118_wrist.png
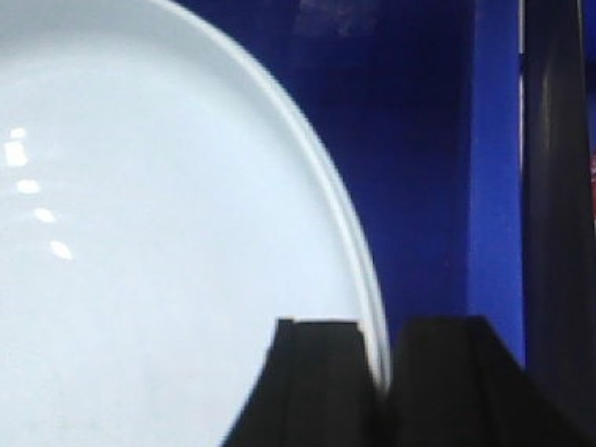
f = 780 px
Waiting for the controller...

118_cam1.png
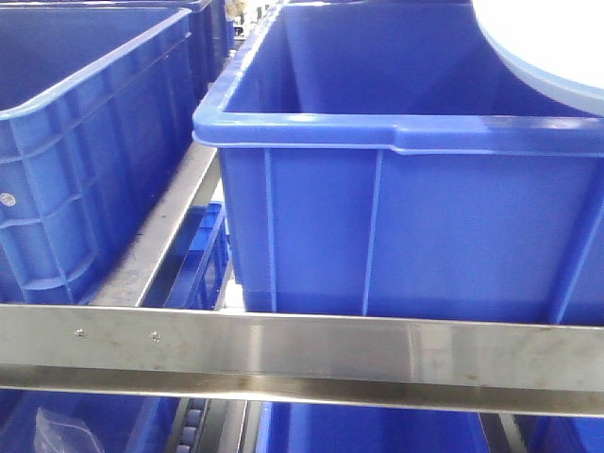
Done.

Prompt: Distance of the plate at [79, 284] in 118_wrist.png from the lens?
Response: 18.3 centimeters

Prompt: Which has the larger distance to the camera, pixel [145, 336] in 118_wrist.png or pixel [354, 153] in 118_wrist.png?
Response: pixel [354, 153] in 118_wrist.png

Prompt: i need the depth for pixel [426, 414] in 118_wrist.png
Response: 9.3 centimeters

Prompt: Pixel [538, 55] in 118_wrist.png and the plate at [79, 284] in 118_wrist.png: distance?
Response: 40.5 centimeters

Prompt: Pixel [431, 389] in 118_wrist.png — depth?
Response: 9.7 centimeters

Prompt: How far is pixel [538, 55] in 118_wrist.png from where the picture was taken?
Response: 50.5 centimeters

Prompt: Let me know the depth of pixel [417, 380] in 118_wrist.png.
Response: 9.9 centimeters

